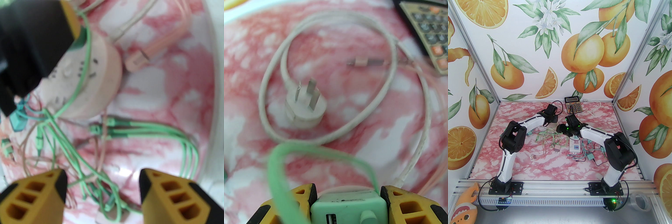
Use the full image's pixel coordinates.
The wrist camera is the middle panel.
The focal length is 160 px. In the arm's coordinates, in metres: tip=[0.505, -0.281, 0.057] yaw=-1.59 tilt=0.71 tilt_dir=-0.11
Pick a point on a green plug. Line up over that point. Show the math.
Green plug: at (344, 210)
Where the gripper would land: (341, 187)
Error right in the image ≈ -0.001 m
Error up in the image ≈ -0.005 m
Image right, in the arm's axes = (cos(yaw), sin(yaw)) = (cos(-1.59), sin(-1.59)) = (-0.019, -1.000)
Image up, in the arm's axes = (-sin(yaw), cos(yaw)) = (1.000, -0.019)
Move = error right × image right + error up × image up = -0.001 × (-0.019, -1.000) + (-0.005) × (1.000, -0.019) = (-0.005, 0.001) m
New position = tip + move = (0.505, -0.281) + (-0.005, 0.001) = (0.500, -0.280) m
Length of the move = √((-0.005)² + 0.001²) = 0.005 m
Lined up before moving (within 0.02 m)? 0.005 < 0.02, so yes
